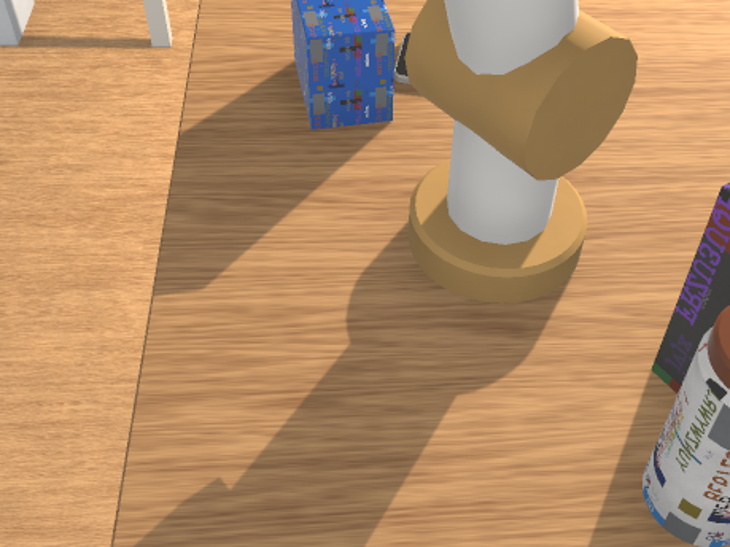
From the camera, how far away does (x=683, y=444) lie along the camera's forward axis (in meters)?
0.464

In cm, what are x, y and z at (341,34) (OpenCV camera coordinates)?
(-1.8, -18.2, 69.0)

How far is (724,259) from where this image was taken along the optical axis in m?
0.491

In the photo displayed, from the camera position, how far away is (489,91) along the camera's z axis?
1.696 feet

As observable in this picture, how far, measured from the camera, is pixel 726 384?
0.418m

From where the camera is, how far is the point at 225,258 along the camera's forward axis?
658 mm

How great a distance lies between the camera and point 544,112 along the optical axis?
501 mm

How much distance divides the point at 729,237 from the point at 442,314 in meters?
0.207

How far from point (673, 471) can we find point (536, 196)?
0.647 ft

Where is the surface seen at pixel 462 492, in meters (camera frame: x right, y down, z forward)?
(0.057, 0.127, 0.535)

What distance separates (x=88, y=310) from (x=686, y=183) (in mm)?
1340

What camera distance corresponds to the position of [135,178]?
2.039 metres

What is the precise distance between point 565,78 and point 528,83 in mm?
20

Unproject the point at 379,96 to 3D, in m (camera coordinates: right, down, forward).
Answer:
(0.012, -0.144, 0.739)

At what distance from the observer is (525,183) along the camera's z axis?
57.9 centimetres

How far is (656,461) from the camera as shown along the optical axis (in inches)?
19.79

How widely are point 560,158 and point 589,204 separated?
6.32 inches
